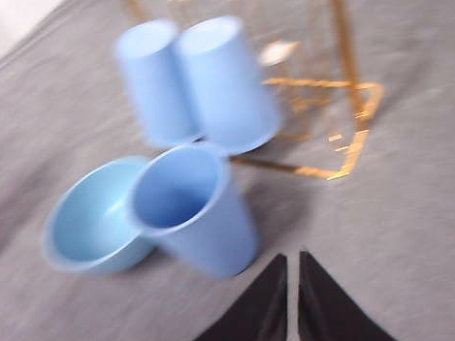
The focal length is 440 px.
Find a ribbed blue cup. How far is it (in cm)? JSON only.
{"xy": [239, 113], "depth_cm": 40.6}
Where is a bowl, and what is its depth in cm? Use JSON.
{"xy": [92, 237], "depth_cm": 45.1}
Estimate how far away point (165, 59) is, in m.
0.405
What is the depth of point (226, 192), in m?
0.333
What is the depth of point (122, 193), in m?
0.470
